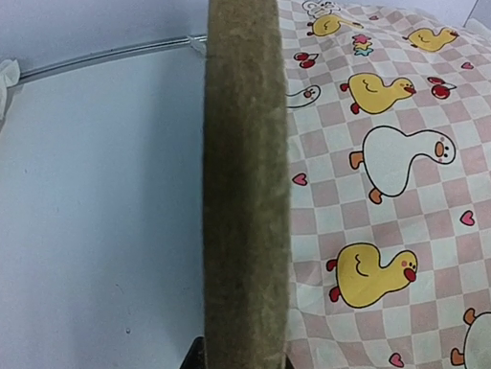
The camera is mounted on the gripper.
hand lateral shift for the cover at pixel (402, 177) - Right 0.10 m
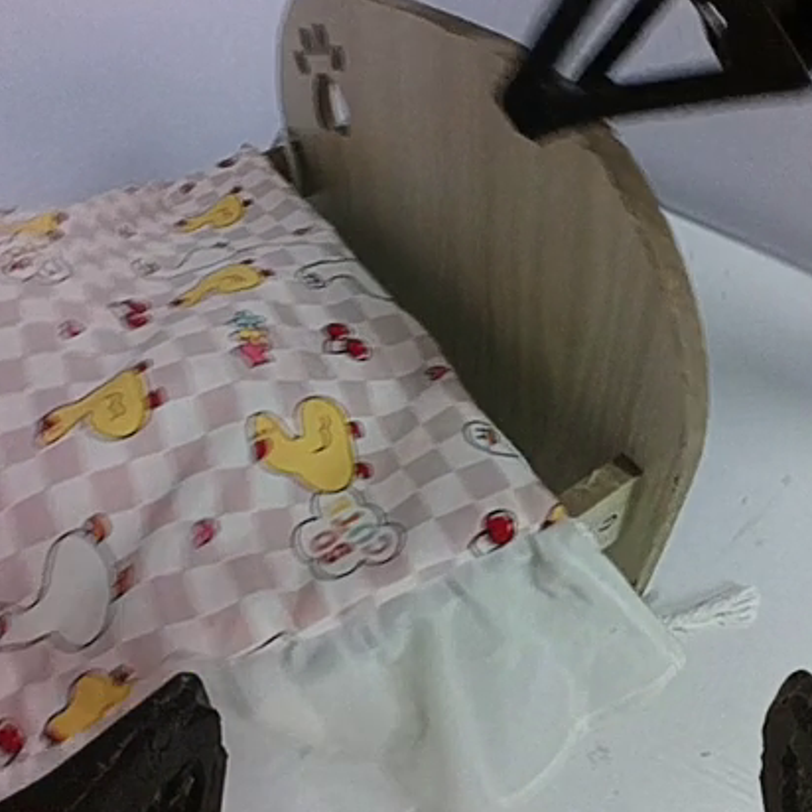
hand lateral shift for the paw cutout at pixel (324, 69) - Left 0.09 m
